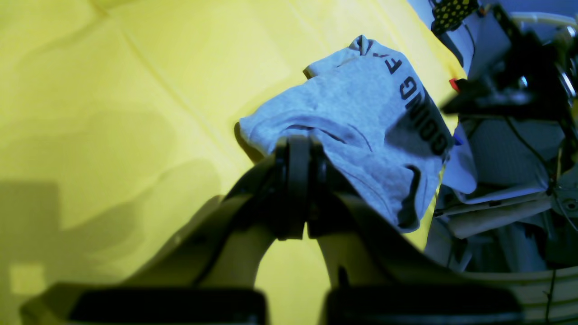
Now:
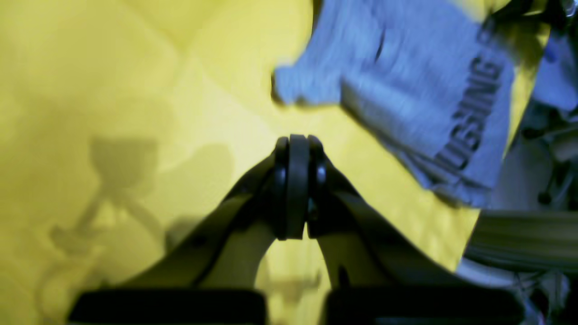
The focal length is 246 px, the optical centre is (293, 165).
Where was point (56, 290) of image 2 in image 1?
out of view
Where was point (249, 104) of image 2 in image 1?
[176, 94]
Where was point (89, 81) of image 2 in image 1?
out of view
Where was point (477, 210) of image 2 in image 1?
hidden
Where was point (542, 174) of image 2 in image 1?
[443, 249]
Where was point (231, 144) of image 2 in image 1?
[137, 136]
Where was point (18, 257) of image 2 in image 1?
out of view
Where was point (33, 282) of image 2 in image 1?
out of view
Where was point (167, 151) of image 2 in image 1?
[21, 122]
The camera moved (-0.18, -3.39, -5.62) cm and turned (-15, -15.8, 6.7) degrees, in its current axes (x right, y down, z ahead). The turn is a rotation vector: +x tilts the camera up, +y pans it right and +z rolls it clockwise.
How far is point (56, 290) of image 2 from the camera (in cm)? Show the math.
Same point in image 1: out of view, so can't triangulate
Estimated depth ~ 17.6 cm
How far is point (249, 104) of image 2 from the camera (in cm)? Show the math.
Same point in image 1: (176, 94)
Lens distortion: small
With the camera's turn undone = (176, 94) rotated by (15, 15.8, -6.7) degrees = (233, 39)
Disparity in y = 39 - 104 = -65 px
Pixels from centre = 39 - 165 = -126 px
Depth = (focal length * move down - pixels from centre * move ahead) / disparity = (246 * (-3.39) - (-126) * (-5.62)) / (-65) = (-833.94 - 708.12) / (-65) = -1542.06 / (-65) = 23.7 cm
